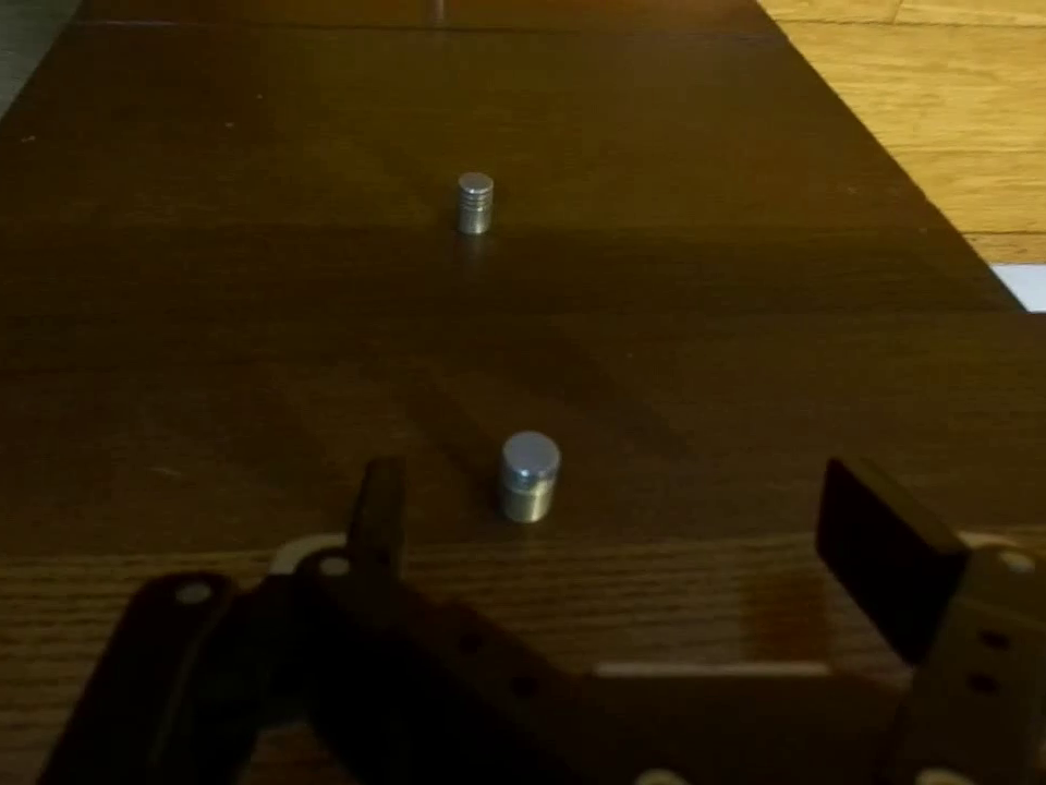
Q: Tell me how wide the silvery round drawer knob @ x=528, y=478 is. (Unit: cm) Number only.
A: 1.2
Q: What is the longest measurement of the silvery round drawer knob @ x=528, y=478? (Unit: cm) Number only.
A: 2.0
Q: What distance separates the silvery round drawer knob @ x=528, y=478 from the camera? (Unit: cm) Number only.
A: 16.2
